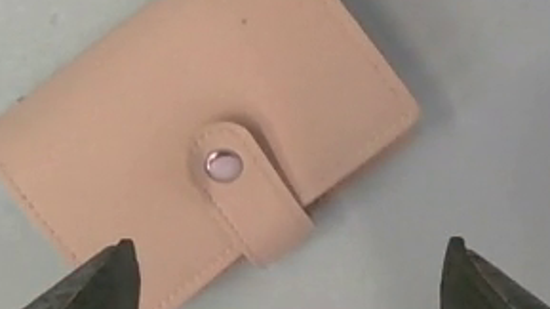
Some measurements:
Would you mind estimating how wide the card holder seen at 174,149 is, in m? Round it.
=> 0.10m.
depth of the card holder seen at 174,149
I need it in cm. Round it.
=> 23cm.
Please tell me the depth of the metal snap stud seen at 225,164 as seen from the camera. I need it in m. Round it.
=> 0.23m.
